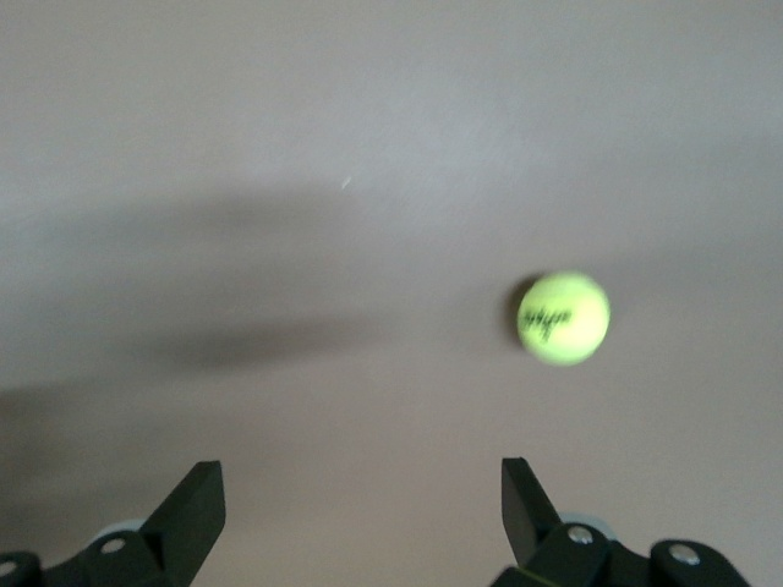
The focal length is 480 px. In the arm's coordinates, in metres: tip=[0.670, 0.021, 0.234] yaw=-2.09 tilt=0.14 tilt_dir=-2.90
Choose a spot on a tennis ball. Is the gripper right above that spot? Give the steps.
Tennis ball: pixel (564, 311)
Where the gripper would land: (350, 309)
Gap right in the picture ≈ 0.154 m
Gap up in the picture ≈ 0.006 m
Picture right, in the arm's axes = (cos(yaw), sin(yaw)) = (cos(-2.09), sin(-2.09)) = (-0.496, -0.868)
Picture up, in the arm's axes = (-sin(yaw), cos(yaw)) = (0.868, -0.496)
Move = gap right · picture right + gap up · picture up = 0.154 · (-0.496, -0.868) + 0.006 · (0.868, -0.496) = (-0.071, -0.137) m
Goal = tip + move = (0.670, 0.021) + (-0.071, -0.137) = (0.599, -0.116) m
Length of the move = √((-0.071)² + (-0.137)²) = 0.154 m
Lined up (within 0.02 m)? 0.154 ≥ 0.02, so no
